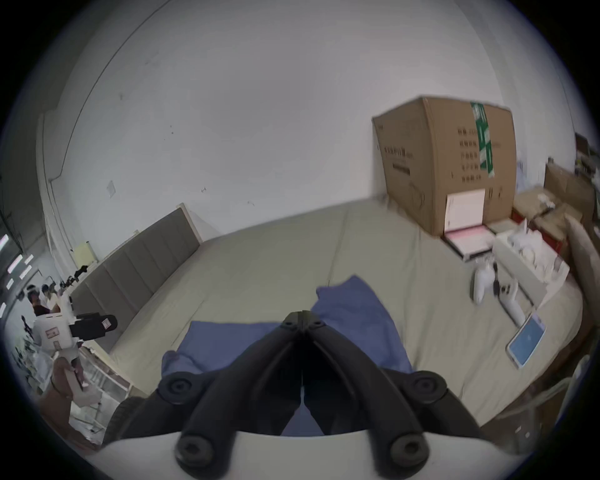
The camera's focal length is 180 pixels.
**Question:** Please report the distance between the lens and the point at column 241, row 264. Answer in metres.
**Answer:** 0.812m, roughly.

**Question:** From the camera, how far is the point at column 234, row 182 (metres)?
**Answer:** That's 1.147m.

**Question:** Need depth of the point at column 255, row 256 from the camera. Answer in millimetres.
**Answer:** Somewhere near 843mm.

